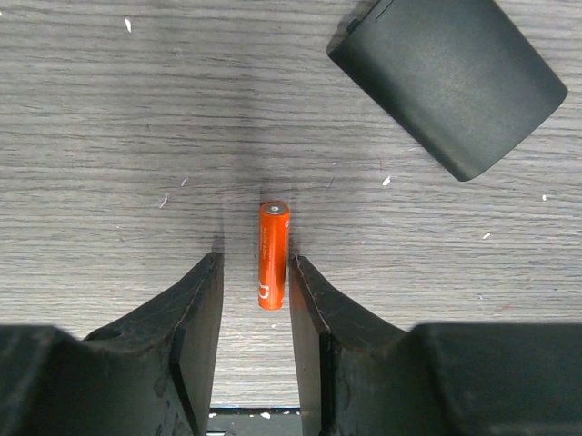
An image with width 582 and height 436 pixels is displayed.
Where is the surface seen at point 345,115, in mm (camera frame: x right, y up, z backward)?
(17, 33, -127)

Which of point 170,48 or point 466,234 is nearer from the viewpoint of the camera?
point 170,48

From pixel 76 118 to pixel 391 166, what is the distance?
104 millimetres

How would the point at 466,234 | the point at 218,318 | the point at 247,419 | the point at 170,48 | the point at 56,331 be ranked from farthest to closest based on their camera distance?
the point at 247,419, the point at 466,234, the point at 218,318, the point at 170,48, the point at 56,331

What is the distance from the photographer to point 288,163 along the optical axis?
5.23 inches

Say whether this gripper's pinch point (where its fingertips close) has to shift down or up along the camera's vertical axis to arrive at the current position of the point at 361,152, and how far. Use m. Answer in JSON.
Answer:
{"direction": "up", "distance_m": 0.039}

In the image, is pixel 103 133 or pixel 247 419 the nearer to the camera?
pixel 103 133

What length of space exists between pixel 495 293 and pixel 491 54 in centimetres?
10.2

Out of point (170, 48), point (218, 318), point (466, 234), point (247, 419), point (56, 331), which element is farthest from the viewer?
point (247, 419)

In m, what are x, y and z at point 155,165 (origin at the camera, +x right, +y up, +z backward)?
(-0.045, 0.017, -0.128)

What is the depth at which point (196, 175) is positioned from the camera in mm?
131

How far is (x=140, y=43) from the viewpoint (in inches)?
4.29

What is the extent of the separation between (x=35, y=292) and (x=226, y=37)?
4.82 inches

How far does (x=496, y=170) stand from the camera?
0.143 m

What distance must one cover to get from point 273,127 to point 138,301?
0.089m

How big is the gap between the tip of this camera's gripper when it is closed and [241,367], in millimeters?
63

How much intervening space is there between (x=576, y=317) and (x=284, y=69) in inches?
6.83

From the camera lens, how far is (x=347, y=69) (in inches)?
4.62

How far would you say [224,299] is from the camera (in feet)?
0.525

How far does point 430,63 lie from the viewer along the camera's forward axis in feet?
0.385

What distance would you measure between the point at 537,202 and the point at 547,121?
31mm

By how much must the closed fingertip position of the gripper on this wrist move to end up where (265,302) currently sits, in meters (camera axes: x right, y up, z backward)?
(0.003, -0.016, -0.006)

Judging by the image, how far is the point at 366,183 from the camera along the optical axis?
0.459 ft

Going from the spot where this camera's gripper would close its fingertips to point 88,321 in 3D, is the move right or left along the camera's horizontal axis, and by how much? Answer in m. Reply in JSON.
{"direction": "left", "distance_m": 0.071}

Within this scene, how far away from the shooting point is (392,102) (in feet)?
0.398

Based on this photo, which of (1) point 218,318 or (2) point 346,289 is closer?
(1) point 218,318

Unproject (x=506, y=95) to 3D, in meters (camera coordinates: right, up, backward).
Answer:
(0.064, 0.036, -0.121)
